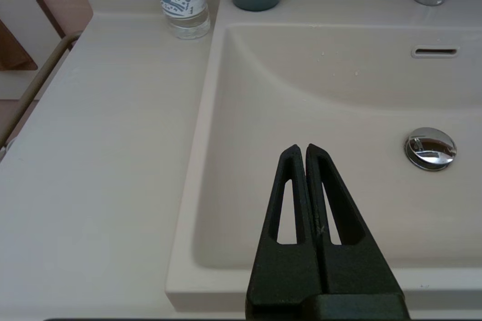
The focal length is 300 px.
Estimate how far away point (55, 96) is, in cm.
39.4
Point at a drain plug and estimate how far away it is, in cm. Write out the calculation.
Position in the image: (430, 147)
Opposite edges: (408, 136), (451, 162)
Apparent size = √((451 - 408)² + (162 - 136)²) = 50 px
True size ≈ 6.9 cm
Distance from the camera = focal length × true size / apparent size = 300 × 6.9 / 50 = 41.4 cm
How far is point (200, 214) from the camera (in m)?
0.24
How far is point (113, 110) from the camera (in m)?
0.38
